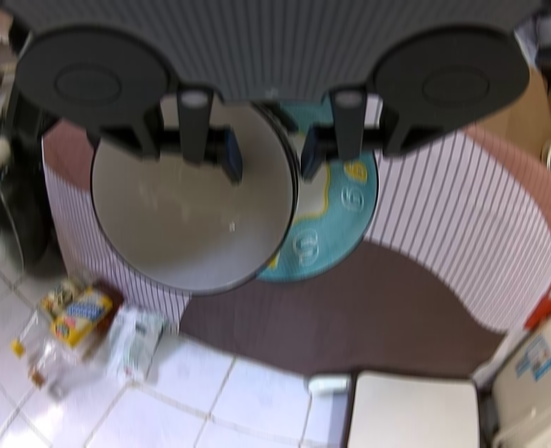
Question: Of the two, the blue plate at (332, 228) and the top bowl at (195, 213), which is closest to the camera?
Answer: The top bowl.

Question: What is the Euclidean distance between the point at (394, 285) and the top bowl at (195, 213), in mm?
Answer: 244 mm.

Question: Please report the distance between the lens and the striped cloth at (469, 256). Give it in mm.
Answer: 251 mm.

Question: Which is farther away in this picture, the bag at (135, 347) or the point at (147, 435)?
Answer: The bag at (135, 347).

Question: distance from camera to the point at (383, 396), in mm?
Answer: 317 mm.

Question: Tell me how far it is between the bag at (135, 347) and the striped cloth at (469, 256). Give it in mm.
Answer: 507 mm.

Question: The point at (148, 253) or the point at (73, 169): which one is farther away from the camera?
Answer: The point at (73, 169).

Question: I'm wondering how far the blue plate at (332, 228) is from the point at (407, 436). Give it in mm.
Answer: 340 mm.

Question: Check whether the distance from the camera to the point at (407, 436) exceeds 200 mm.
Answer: Yes.

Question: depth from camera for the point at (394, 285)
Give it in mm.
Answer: 290 mm.

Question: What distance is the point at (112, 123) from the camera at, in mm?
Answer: 64 mm.

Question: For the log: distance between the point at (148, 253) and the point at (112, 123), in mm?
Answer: 115 mm.

